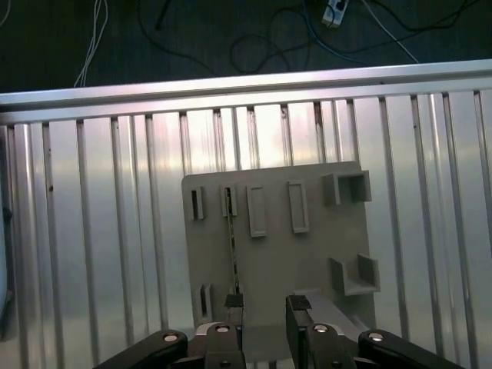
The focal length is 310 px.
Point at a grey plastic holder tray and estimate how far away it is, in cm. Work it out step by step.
Pixel: (300, 215)
Edges: (190, 270), (367, 255)
Apparent size = sqrt((367 - 190)^2 + (270 - 255)^2) = 178 px
True size: about 20.3 cm
Distance from the camera = focal length * true size / apparent size = 310 * 20.3 / 178 = 35.4 cm
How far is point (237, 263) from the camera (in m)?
0.342
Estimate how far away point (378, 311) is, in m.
0.352
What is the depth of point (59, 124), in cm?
35.1
